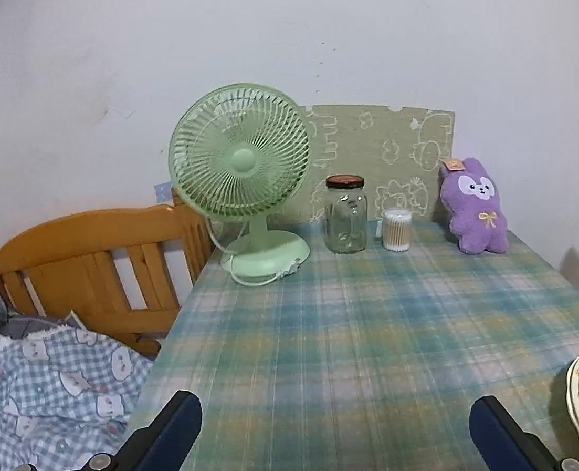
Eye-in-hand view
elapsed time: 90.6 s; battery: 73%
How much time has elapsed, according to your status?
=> 90.6 s
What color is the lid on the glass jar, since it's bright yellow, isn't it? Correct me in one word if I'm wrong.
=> Brown
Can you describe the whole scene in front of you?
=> I see a table covered with a plaid cloth, with a fan, a glass jar, a small white ribbed container and a plush toy lined up toward its far end. A wooden bench or chair with a patterned cloth on it is to the left, and a plain pale wall is behind. Two dark gripper fingers show at the bottom of the view.
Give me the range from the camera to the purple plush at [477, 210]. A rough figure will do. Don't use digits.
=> fifty-six centimetres
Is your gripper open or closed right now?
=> It's open.
